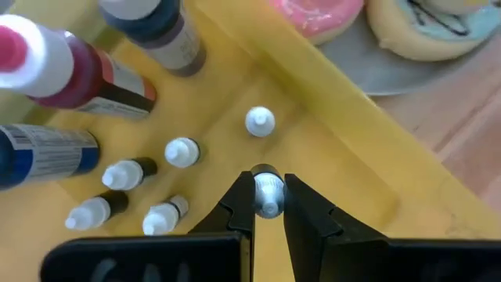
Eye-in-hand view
Query: After a 180-degree roll of the camera about its lens axis, is the whitish ribbed cap located at x=260, y=117 pictured to the left or right of the small bottle located at x=45, y=153?
Result: Left
Query: A person faces the camera. To push the small bottle located at x=45, y=153 toward the whitish ribbed cap located at x=260, y=117, which way should they slide it, their right or left?
Result: Left
